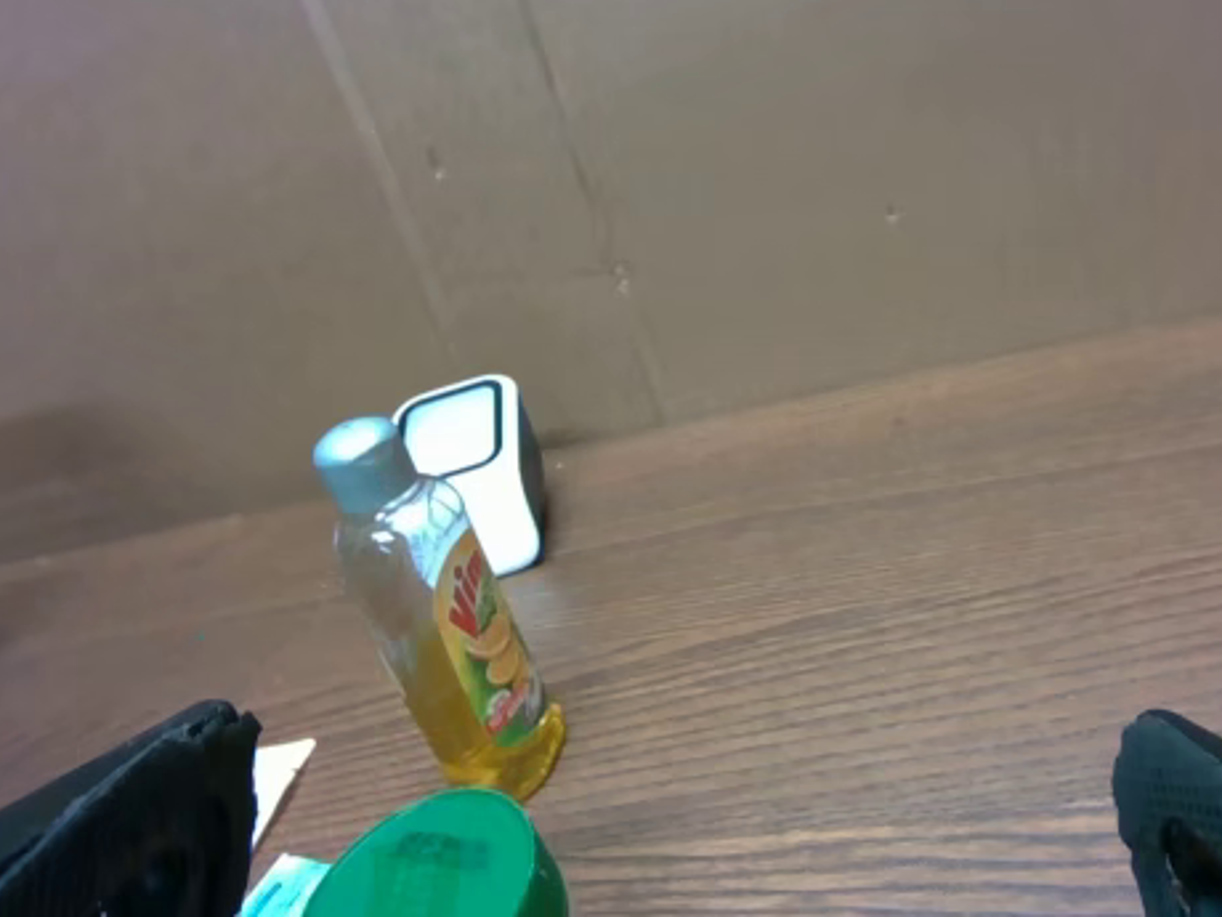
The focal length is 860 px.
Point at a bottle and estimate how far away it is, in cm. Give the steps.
Pixel: (423, 586)
Edge pixels: (375, 638), (495, 581)
Size in pixels = sqrt((495 - 375)^2 + (638 - 581)^2) = 133 px
Actual size ≈ 4.8 cm
Depth = focal length * actual size / size in pixels = 860 * 4.8 / 133 = 31.0 cm
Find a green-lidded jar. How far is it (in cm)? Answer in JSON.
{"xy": [452, 862], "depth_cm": 22.6}
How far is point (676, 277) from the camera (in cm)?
60.8
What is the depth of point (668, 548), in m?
0.500
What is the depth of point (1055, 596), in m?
0.373
